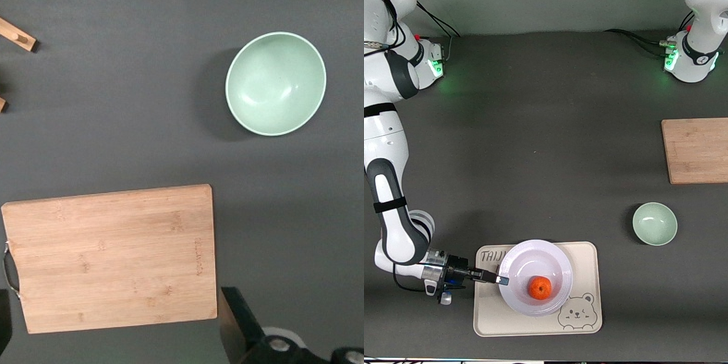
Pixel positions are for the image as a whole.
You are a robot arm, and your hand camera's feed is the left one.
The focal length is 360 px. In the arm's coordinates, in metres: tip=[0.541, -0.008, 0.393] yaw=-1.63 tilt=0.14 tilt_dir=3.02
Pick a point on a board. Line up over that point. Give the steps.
Board: pixel (113, 255)
Spot straight below the gripper: (133, 156)
Gap right in the image ≈ -0.037 m
Gap up in the image ≈ -0.158 m
Image right, in the arm's axes = (cos(yaw), sin(yaw)) = (cos(-1.63), sin(-1.63)) = (-0.059, -0.998)
Image up, in the arm's axes = (-sin(yaw), cos(yaw)) = (0.998, -0.059)
Move = gap right × image right + gap up × image up = -0.037 × (-0.059, -0.998) + (-0.158) × (0.998, -0.059) = (-0.156, 0.046) m
Target = tip + move = (0.541, -0.008) + (-0.156, 0.046) = (0.385, 0.038) m
Distance to move = √((-0.156)² + 0.046²) = 0.163 m
Lined up to begin with (within 0.02 m)? 0.163 ≥ 0.02, so no
